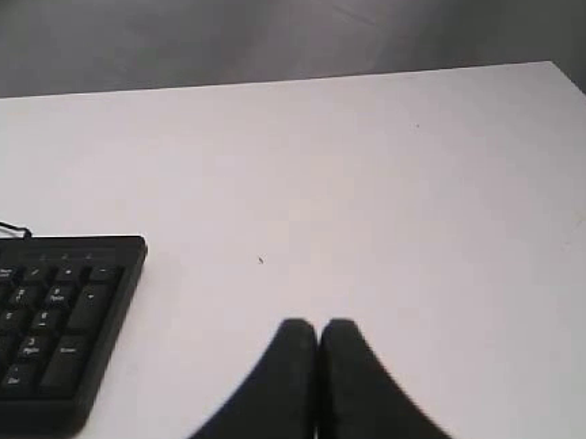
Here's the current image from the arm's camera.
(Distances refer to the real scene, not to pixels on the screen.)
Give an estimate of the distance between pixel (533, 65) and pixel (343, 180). 27.0 centimetres
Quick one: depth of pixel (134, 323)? 36.1 centimetres
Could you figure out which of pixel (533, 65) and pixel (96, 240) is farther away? pixel (533, 65)
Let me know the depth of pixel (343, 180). 47.1 centimetres
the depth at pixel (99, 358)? 32.1 centimetres
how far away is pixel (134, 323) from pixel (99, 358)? 4.2 centimetres
